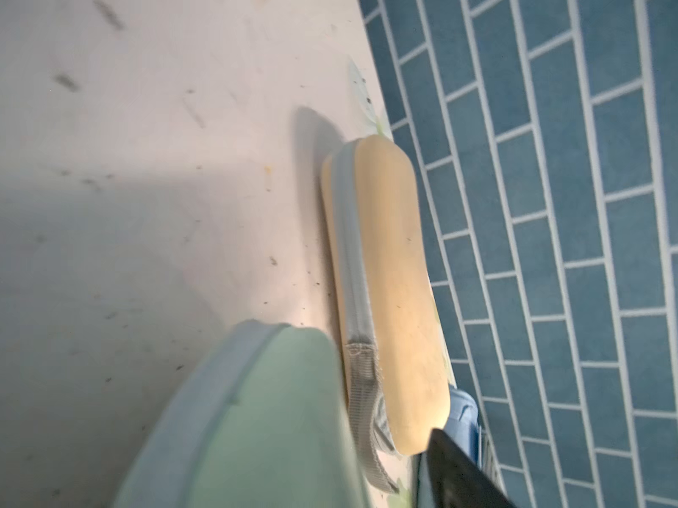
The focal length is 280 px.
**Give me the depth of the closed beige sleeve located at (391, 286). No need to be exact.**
I'd estimate 146 millimeters.

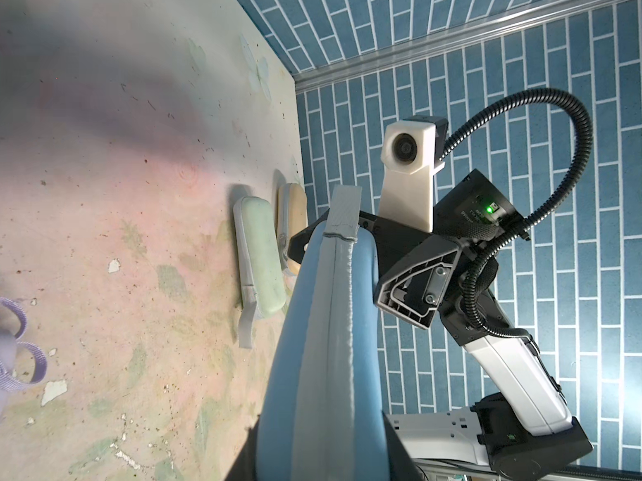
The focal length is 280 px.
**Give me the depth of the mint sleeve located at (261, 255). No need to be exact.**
I'd estimate 407 millimeters.

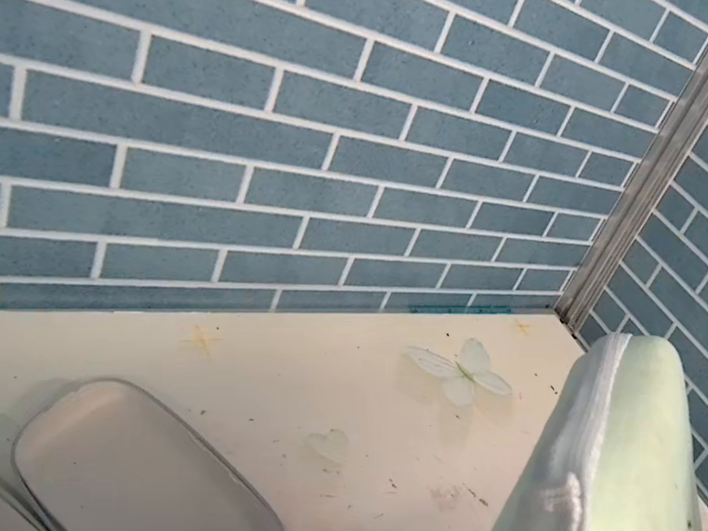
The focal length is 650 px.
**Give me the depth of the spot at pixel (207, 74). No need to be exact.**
I'd estimate 504 millimeters.

